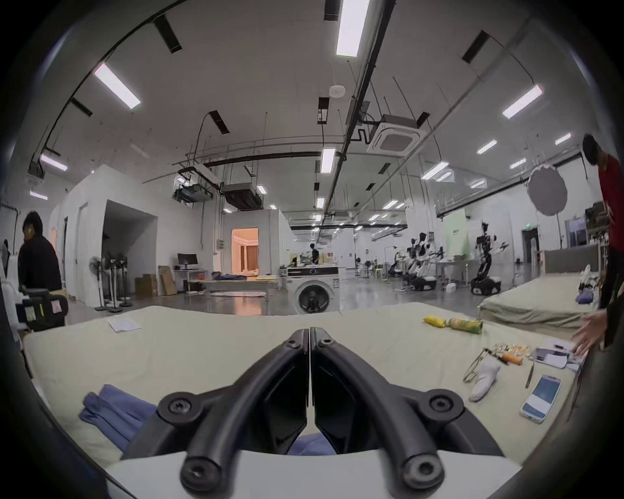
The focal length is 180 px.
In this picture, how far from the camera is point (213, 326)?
0.81 meters
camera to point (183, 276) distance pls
5.25 meters
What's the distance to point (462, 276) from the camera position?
4.37 meters
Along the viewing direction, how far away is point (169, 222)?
4.70 meters
